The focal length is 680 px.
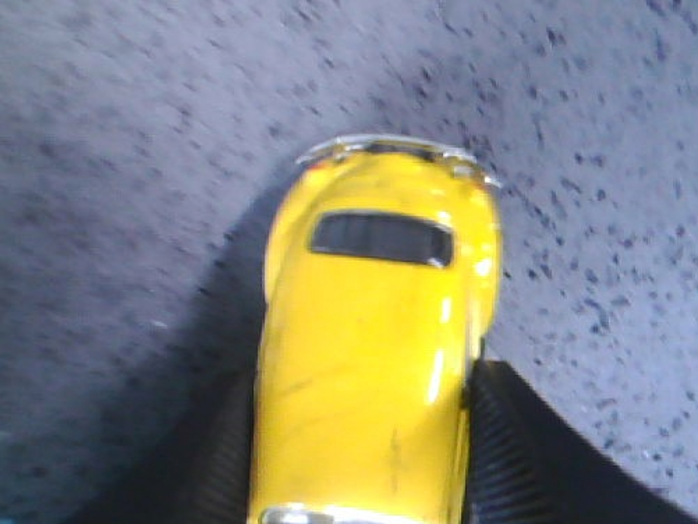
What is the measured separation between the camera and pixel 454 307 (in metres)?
0.11

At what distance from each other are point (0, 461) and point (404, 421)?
0.12m

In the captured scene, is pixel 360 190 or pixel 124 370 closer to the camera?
pixel 360 190

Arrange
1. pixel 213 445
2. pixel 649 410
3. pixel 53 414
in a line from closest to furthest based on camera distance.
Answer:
pixel 213 445 < pixel 649 410 < pixel 53 414

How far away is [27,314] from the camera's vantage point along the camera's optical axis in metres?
0.18

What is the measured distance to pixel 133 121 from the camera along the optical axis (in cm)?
17.5

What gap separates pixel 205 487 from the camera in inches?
3.22

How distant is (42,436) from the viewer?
177mm

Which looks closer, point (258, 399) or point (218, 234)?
point (258, 399)

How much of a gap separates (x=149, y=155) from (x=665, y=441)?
0.14m

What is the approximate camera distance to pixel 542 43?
0.16m

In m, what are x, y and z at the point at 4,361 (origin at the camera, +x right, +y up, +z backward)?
(-0.086, -0.025, -0.178)

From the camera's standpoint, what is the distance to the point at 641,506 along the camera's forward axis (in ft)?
0.23

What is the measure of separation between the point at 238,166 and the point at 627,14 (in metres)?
0.10

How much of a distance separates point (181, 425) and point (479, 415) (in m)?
0.04

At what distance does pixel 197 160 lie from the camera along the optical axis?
17.2 cm

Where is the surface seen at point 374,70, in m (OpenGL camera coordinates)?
(0.006, 0.047, -0.165)

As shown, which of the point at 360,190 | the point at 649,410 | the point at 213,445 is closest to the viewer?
the point at 213,445

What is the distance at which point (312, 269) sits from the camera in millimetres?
110

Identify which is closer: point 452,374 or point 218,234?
point 452,374

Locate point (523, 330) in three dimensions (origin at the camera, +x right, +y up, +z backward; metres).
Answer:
(0.041, -0.016, -0.160)

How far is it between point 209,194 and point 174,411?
54 mm

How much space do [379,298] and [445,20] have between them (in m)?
0.09
